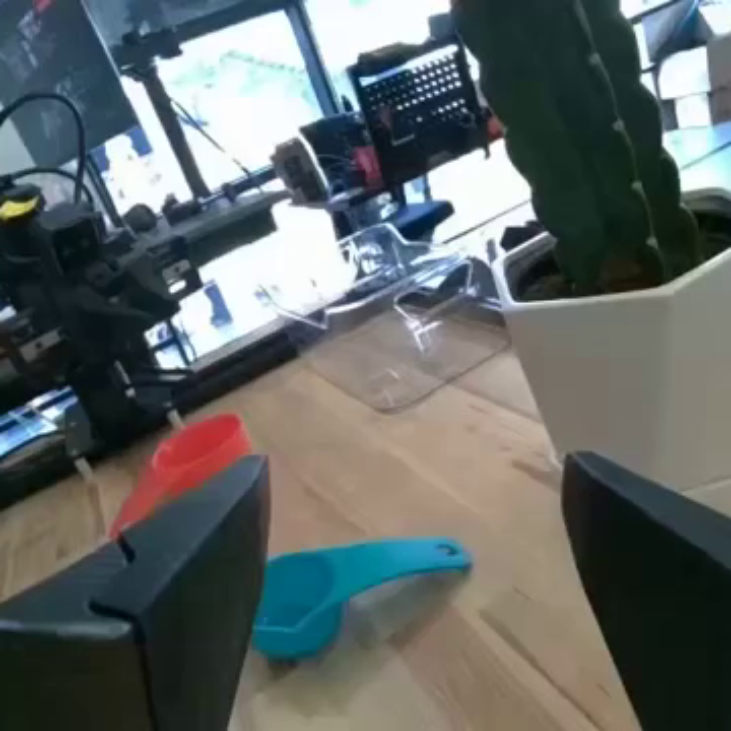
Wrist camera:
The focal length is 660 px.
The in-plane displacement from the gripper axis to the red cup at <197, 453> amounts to 0.14m to the left and 0.19m down.
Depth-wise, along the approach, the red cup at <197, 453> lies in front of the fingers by 0.37m.
